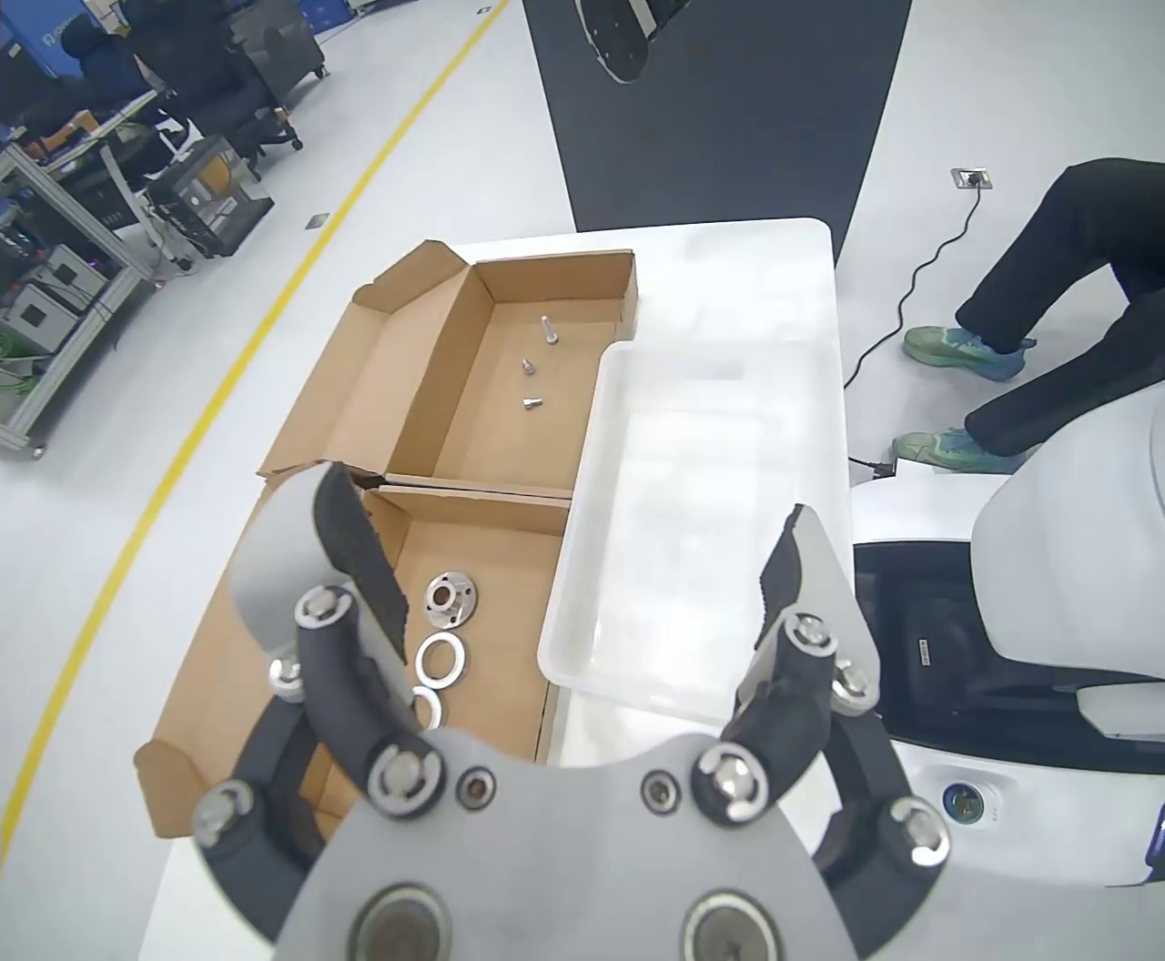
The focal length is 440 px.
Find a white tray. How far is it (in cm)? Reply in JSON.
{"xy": [702, 449], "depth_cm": 44.6}
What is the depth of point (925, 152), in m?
1.564
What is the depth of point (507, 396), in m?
0.537
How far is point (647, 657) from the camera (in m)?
0.370
